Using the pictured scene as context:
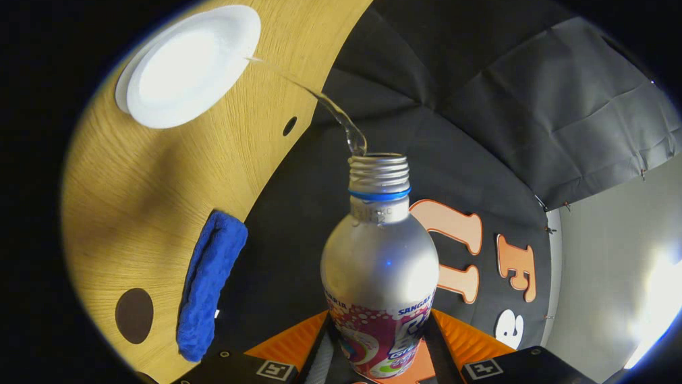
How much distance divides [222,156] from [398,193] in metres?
0.342

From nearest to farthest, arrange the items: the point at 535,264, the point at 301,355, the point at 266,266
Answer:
the point at 301,355 < the point at 266,266 < the point at 535,264

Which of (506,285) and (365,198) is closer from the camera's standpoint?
(365,198)

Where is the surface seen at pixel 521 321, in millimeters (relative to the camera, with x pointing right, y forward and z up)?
(752, 515, -614)

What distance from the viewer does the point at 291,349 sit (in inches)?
3.25

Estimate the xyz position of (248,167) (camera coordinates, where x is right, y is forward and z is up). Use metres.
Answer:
(-0.208, 0.453, 0.067)

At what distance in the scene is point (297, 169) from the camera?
660 mm

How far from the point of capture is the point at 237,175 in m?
0.420

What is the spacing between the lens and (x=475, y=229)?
0.659 m

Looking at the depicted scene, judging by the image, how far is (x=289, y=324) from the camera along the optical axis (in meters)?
0.416

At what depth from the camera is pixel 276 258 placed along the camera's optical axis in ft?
1.639

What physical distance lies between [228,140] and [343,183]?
1.296ft

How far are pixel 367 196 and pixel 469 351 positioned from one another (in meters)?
0.099

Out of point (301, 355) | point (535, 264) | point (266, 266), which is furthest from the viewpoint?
point (535, 264)

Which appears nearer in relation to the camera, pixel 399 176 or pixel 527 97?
pixel 399 176

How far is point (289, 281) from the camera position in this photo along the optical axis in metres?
0.471

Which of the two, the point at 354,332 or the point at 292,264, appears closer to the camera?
the point at 354,332

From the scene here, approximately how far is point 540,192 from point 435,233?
3.351 ft

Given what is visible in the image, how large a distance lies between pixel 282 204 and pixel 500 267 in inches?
32.03

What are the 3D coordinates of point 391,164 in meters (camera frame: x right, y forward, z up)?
(0.020, 0.087, 0.013)

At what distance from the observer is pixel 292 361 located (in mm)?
71

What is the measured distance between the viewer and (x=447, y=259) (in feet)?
1.863

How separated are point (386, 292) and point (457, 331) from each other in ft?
0.197
